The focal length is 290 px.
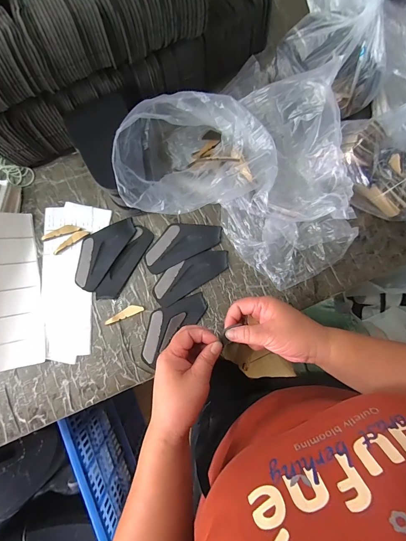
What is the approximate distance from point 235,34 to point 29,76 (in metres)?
0.323

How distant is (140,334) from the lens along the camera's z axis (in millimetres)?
478

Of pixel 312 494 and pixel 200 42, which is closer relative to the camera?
pixel 312 494

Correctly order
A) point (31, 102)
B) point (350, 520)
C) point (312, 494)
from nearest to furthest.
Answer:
1. point (350, 520)
2. point (312, 494)
3. point (31, 102)

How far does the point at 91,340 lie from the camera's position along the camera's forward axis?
1.560 feet

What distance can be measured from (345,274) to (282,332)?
232 mm

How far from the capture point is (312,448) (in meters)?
0.239

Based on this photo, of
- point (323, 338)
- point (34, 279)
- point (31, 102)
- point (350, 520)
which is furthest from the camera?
point (34, 279)

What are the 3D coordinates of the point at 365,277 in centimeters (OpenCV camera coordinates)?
(27.6, 1.2, 49.8)

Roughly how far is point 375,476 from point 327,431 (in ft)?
0.158

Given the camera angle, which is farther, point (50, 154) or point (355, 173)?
point (50, 154)

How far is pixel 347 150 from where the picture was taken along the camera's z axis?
440 mm

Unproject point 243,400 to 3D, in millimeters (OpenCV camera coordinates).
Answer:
(78, 256, 569)

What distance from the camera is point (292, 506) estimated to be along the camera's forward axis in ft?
0.680

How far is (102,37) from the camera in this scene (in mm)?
365

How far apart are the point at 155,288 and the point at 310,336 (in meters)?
0.259

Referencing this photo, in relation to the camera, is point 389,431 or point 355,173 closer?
point 389,431

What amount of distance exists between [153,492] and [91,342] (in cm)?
24.8

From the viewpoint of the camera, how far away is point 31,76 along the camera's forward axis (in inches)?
14.51

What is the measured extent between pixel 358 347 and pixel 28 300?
1.602ft

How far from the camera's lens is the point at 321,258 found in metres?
0.494

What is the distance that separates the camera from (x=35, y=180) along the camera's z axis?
506 mm

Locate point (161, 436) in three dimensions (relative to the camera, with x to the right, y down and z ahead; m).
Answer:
(-0.045, 0.176, 0.306)
